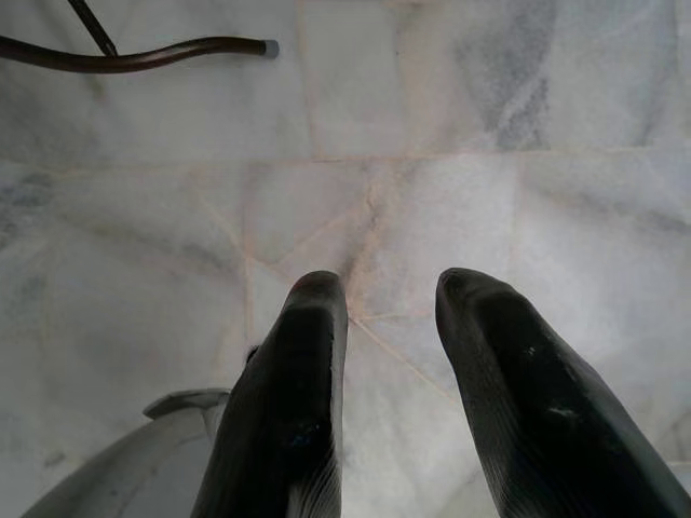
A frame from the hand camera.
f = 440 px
How far is the spot at pixel [664, 81] from where the picture was taken? Close to 0.703 m.
How far do you reckon the spot at pixel [504, 36] is from the spot at pixel [134, 67]? It comes to 0.580 m.
Where along the depth axis is the spot at pixel [134, 67], counting from the camera? Around 0.604 m.
What's the distance to the spot at pixel [367, 286] from the camera position? 0.674 m.
Compute the depth of the spot at pixel [504, 36] in camera coordinates. Approximately 0.717 m.
How far back from the lens is the spot at pixel [621, 348]? It's 0.659 m away.
